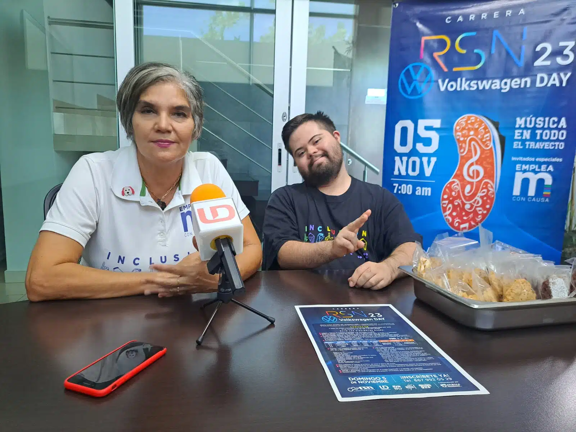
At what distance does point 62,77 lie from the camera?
10.8 ft

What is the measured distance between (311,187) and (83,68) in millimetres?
2551

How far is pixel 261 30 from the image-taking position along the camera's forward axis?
3117 millimetres

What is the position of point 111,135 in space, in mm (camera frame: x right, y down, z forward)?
(-1556, -709, 3293)

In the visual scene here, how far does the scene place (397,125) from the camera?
9.15ft

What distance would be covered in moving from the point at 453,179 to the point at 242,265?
204 cm

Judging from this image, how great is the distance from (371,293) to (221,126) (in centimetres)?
253

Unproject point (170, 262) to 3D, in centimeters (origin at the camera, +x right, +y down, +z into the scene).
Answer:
(-40, 16, 128)

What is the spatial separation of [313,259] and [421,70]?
1.87 m

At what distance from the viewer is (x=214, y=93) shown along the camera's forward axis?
322 cm

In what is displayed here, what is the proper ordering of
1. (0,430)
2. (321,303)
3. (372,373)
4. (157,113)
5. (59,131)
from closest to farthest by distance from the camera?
(0,430) → (372,373) → (321,303) → (157,113) → (59,131)

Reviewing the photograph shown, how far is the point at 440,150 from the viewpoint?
269 cm

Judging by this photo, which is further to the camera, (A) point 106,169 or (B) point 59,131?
(B) point 59,131

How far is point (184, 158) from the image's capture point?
4.65 ft

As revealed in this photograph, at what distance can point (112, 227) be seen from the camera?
1.25 metres

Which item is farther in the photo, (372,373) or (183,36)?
(183,36)

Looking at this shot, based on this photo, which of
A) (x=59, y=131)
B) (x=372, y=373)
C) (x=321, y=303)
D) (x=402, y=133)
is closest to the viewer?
(x=372, y=373)

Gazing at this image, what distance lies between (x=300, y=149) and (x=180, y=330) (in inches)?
51.0

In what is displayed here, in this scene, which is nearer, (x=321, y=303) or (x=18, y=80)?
(x=321, y=303)

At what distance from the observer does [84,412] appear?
21.7 inches

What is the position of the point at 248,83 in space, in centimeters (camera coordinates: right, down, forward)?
(-34, -114, 321)

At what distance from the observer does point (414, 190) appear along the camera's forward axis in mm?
2787

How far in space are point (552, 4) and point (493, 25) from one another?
1.07 ft
